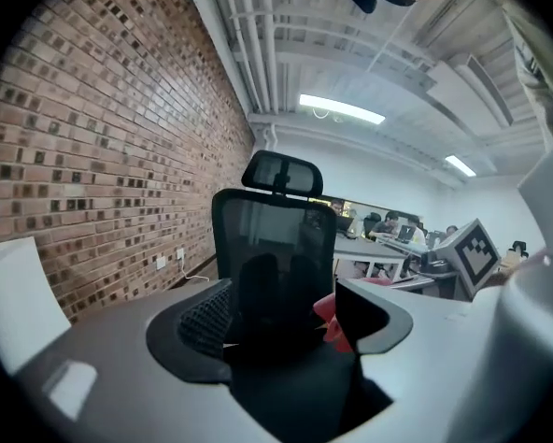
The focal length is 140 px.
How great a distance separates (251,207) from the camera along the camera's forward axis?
504mm

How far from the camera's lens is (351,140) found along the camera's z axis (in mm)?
2169

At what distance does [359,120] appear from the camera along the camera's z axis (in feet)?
6.41

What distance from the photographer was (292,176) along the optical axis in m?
0.57

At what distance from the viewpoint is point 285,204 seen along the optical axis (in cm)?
55.7

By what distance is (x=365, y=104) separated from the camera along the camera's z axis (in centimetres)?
158.0

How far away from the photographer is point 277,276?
0.48m

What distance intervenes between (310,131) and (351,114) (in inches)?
35.75

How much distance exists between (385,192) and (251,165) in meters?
3.47

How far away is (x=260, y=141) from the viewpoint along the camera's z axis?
9.195 feet

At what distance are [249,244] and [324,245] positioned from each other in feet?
1.00

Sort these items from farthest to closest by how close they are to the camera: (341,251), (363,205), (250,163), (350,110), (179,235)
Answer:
1. (363,205)
2. (350,110)
3. (179,235)
4. (341,251)
5. (250,163)

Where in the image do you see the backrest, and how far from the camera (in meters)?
[272,250], 0.492 meters

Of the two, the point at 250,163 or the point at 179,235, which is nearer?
the point at 250,163

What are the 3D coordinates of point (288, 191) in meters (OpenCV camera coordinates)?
(0.049, -0.129, 0.588)

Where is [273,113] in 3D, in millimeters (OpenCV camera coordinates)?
(-74, -1869, 2070)

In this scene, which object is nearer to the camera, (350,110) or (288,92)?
(350,110)

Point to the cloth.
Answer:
(327,317)

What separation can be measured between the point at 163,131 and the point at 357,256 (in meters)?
1.59
